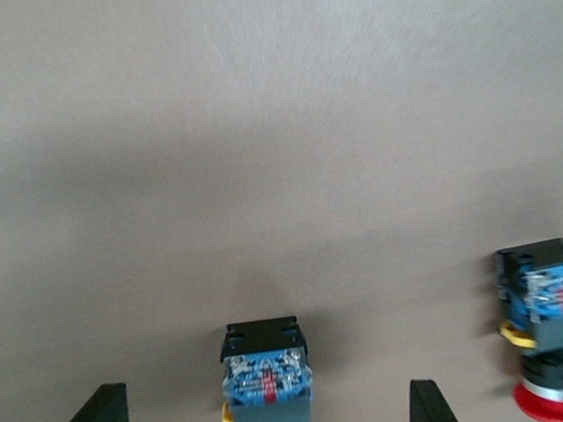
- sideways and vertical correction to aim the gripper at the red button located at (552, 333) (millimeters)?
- 118 mm to the right and 5 mm up should do it.
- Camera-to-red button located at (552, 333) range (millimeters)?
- The camera is 202 mm from the red button located at (552, 333).
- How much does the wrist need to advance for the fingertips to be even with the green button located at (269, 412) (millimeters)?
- Close to 31 mm.
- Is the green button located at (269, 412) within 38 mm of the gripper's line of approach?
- Yes
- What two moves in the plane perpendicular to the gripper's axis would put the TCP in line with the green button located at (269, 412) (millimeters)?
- To line the gripper up with the green button located at (269, 412) in its own frame, it should move 2 mm to the left and 26 mm down.
